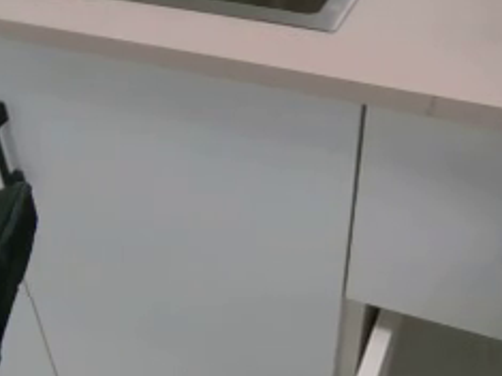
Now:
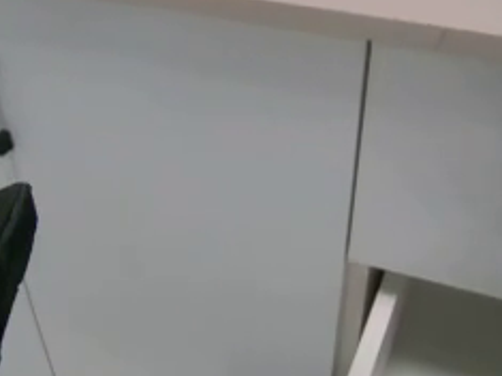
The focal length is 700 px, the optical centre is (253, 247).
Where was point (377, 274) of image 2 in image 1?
[372, 311]
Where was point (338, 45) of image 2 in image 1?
[334, 107]
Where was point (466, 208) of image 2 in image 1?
[457, 255]
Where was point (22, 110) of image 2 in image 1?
[35, 153]
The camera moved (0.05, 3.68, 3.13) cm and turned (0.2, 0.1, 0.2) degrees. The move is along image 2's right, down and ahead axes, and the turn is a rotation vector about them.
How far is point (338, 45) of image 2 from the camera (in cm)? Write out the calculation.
Same point in image 1: (334, 107)
Lens distortion: small
Without the rotation = (334, 107) rotated by (-0.2, -0.1, -0.2) degrees = (332, 109)
Parallax in y = 109 - 45 = 64 px
Pixels from centre = 109 - 247 = -138 px
Depth = (focal length × move down - pixels from centre × move ahead) / parallax = (700 × 3.68 - (-138) × 3.13) / 64 = (2576 - (-431.94)) / 64 = 3007.94 / 64 = 47.0 cm
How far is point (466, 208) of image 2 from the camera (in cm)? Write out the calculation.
Same point in image 1: (457, 255)
Lens distortion: small
Without the rotation = (457, 255) rotated by (-0.2, -0.1, -0.2) degrees = (456, 257)
Parallax in y = 257 - 208 = 49 px
Pixels from centre = 257 - 247 = 10 px
Depth = (focal length × move down - pixels from centre × move ahead) / parallax = (700 × 3.68 - 10 × 3.13) / 49 = (2576 - 31.3) / 49 = 2544.7 / 49 = 51.9 cm
